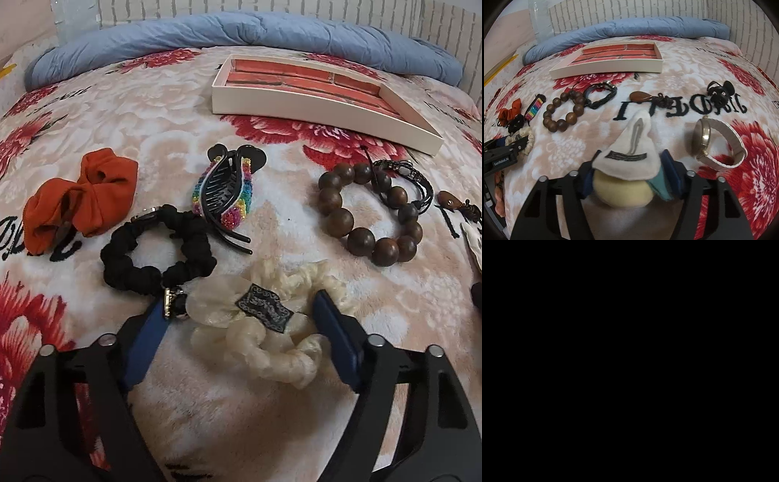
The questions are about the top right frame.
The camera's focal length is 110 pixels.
Question: Pick the nearer of the brown pendant @ 641,96 and the wristwatch @ 718,144.
Answer: The wristwatch.

Question: For this image, determine the depth of the rolled blue duvet @ 631,29.
Answer: 623 mm.

Question: What is the length of the brown pendant @ 641,96 at its widest or tallest, whichever is longer?
Answer: 40 mm.

